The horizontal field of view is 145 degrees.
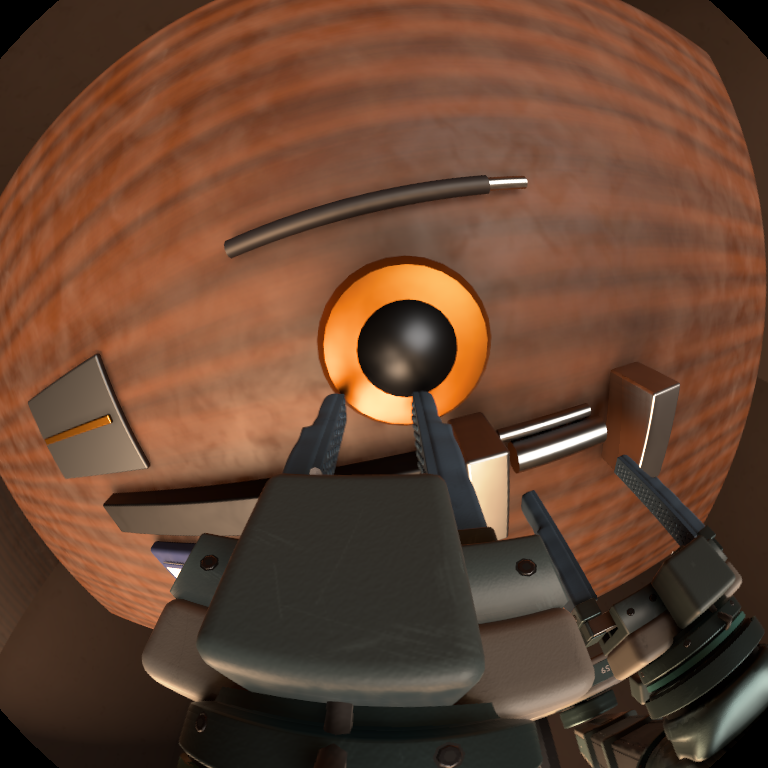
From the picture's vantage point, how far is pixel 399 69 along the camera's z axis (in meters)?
0.135

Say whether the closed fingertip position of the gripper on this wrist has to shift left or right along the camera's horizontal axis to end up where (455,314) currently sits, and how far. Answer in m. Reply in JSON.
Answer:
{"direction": "right", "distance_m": 0.040}

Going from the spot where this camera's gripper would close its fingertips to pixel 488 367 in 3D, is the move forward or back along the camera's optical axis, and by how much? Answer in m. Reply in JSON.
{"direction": "forward", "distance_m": 0.050}

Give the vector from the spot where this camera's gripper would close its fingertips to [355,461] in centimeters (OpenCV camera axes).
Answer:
(-2.1, 5.2, 7.7)

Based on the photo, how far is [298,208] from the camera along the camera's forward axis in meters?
0.175

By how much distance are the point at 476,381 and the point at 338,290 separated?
0.301 ft

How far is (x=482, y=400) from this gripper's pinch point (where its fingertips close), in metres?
0.100

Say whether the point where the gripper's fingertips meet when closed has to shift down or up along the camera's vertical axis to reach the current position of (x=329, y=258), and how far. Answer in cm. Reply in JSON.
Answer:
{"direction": "up", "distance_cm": 9.6}

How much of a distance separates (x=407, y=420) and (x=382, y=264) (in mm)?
88

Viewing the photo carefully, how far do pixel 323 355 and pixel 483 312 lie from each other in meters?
0.091

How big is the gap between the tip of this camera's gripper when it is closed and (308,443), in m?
0.059

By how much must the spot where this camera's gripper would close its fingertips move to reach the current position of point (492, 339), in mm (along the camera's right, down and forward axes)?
(82, -45, 43)

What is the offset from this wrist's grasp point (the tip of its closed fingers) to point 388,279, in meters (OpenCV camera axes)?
(0.005, -0.065, -0.022)

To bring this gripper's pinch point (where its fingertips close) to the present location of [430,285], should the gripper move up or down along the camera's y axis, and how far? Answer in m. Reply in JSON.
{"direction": "up", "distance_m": 0.062}

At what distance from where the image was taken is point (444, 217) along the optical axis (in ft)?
0.590

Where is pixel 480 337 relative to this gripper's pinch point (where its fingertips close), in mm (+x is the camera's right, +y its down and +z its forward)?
(55, -38, -10)

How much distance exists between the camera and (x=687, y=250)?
0.579 feet

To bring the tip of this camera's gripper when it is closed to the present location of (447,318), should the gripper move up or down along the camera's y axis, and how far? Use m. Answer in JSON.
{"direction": "up", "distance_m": 0.047}

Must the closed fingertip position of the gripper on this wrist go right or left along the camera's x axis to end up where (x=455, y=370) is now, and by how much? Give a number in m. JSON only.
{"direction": "right", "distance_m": 0.042}

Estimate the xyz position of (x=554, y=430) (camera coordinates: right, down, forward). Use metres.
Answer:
(0.144, 0.039, 0.227)
